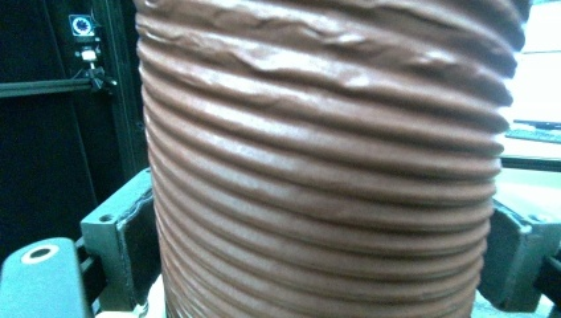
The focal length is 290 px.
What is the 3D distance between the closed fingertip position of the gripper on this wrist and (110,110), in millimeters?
1341

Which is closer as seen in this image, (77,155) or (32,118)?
(32,118)

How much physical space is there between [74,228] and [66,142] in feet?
1.15

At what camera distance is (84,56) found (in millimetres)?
1101

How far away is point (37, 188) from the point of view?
3.355 feet

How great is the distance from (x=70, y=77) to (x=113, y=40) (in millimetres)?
215

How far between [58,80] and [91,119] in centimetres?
18.4

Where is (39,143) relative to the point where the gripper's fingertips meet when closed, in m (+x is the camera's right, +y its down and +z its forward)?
(-0.864, -0.065, 0.903)

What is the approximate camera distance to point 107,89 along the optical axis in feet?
3.81

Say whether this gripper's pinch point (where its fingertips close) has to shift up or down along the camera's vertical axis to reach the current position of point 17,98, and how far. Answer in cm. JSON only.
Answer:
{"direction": "up", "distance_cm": 20.8}

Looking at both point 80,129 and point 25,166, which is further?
point 80,129

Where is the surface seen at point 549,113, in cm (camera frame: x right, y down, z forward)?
(139.1, -23.8, 146.6)

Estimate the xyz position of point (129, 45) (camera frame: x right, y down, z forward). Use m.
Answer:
(-0.609, -0.462, 1.158)

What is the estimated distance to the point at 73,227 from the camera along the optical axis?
114.7 centimetres

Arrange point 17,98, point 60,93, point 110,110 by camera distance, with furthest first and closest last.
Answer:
1. point 110,110
2. point 60,93
3. point 17,98

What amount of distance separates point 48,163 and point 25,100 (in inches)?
9.20

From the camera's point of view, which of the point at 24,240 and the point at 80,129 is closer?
the point at 24,240

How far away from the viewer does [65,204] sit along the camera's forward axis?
1.12 meters

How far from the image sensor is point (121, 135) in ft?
4.01

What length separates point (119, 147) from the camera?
125.4 cm

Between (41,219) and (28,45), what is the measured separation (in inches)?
23.88

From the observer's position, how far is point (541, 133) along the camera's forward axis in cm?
141.8

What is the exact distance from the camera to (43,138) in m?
1.02

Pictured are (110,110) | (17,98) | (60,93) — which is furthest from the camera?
(110,110)

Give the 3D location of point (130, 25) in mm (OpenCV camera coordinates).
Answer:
(-603, -543, 1156)

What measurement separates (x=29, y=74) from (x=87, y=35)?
0.26m
